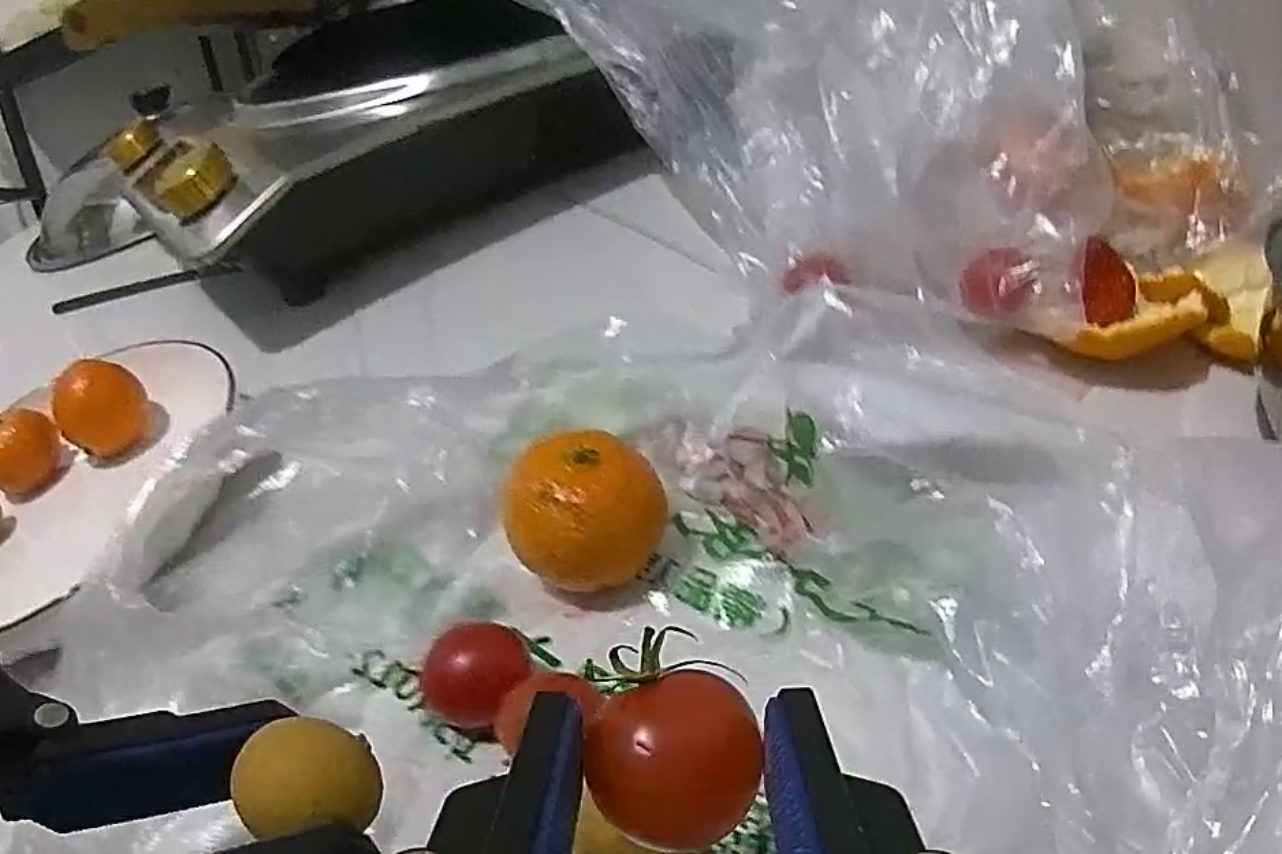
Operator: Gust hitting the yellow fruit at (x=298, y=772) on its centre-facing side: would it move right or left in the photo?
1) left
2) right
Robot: 1
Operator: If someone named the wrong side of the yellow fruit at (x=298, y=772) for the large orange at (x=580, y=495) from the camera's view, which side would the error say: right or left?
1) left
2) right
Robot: 1
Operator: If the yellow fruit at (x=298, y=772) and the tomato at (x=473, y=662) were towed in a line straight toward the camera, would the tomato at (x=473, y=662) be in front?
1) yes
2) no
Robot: 2
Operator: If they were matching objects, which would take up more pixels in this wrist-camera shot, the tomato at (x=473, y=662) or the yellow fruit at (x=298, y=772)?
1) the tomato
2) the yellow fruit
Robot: 2
